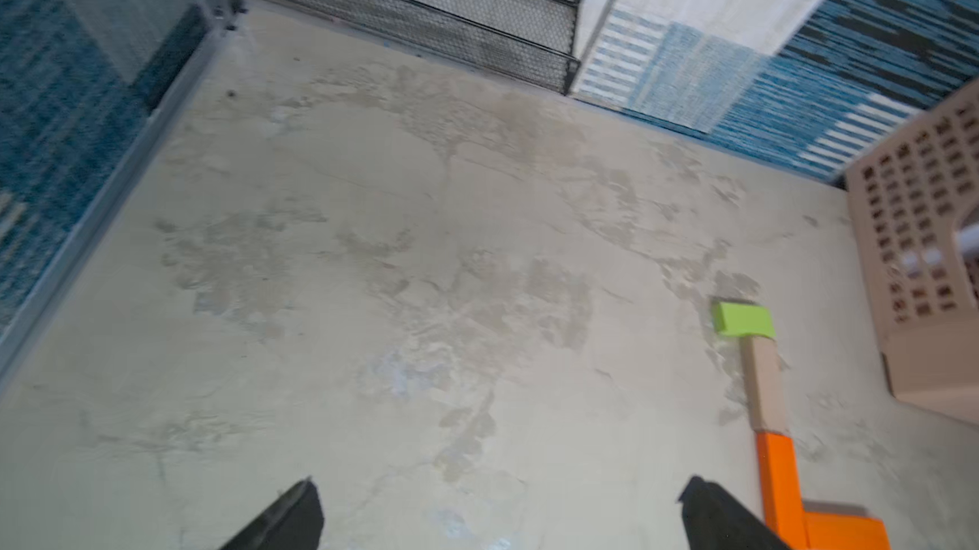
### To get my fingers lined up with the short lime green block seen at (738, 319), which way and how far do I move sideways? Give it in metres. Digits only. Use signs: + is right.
0.230

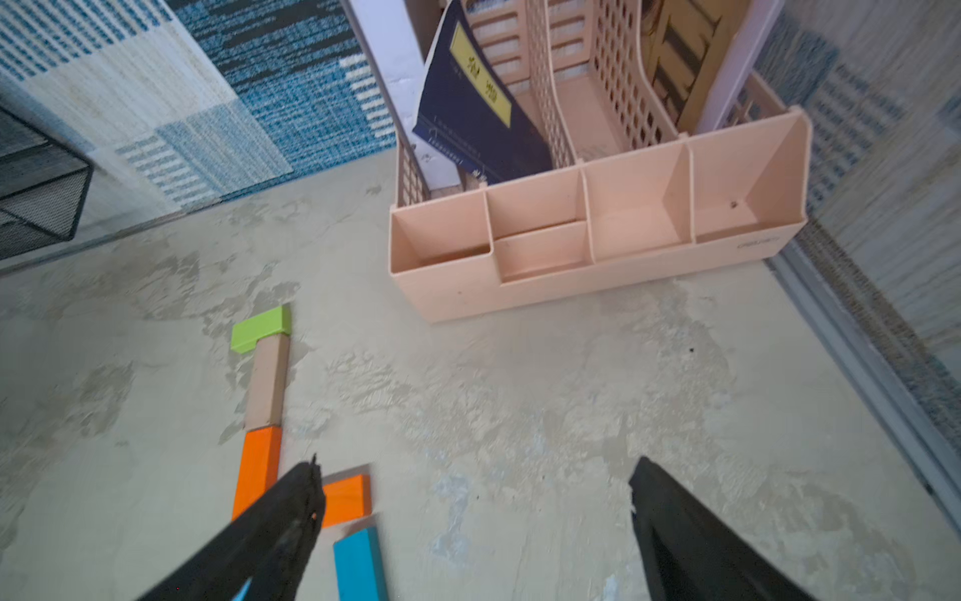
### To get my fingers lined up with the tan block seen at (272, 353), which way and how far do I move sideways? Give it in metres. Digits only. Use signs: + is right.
-0.216

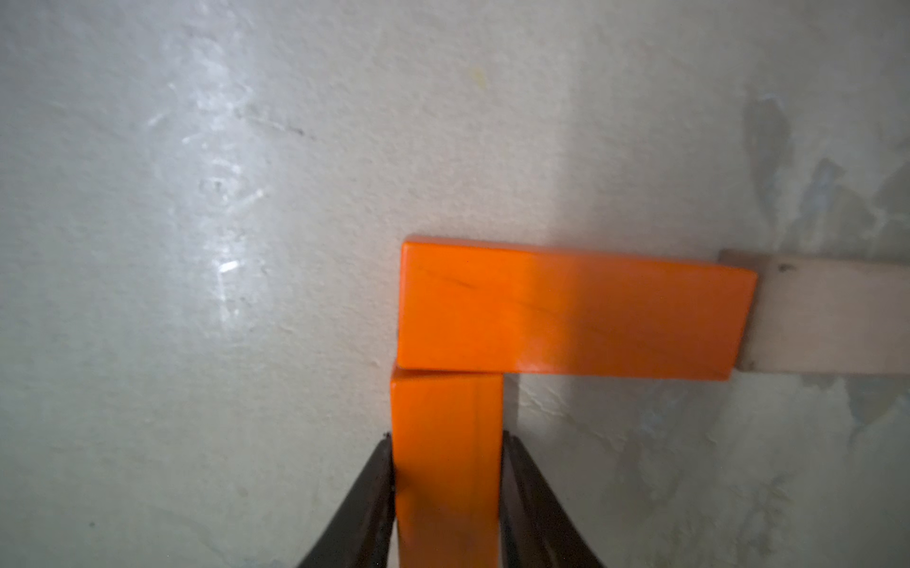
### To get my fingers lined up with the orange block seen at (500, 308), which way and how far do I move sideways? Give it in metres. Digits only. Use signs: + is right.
0.011

